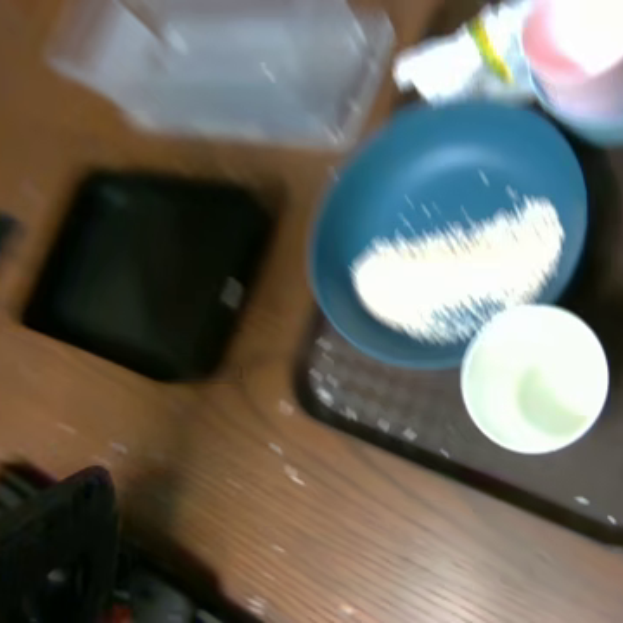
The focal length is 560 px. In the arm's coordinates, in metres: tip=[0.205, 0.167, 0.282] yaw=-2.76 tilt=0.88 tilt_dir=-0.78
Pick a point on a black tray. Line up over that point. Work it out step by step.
Black tray: pixel (594, 485)
Where the gripper would land: (593, 517)
Offset right in the picture ≈ 0.003 m
Offset up in the picture ≈ 0.019 m
Picture right, in the arm's axes = (cos(yaw), sin(yaw)) = (cos(-2.76), sin(-2.76)) = (-0.928, -0.372)
Picture up, in the arm's axes = (-sin(yaw), cos(yaw)) = (0.372, -0.928)
Move = offset right * picture right + offset up * picture up = 0.003 * (-0.928, -0.372) + 0.019 * (0.372, -0.928) = (0.004, -0.019) m
New position = tip + move = (0.205, 0.167) + (0.004, -0.019) = (0.209, 0.148) m
Distance to move = sqrt(0.004^2 + (-0.019)^2) = 0.019 m
Already lined up (within 0.02 m)? 0.019 < 0.02, so yes
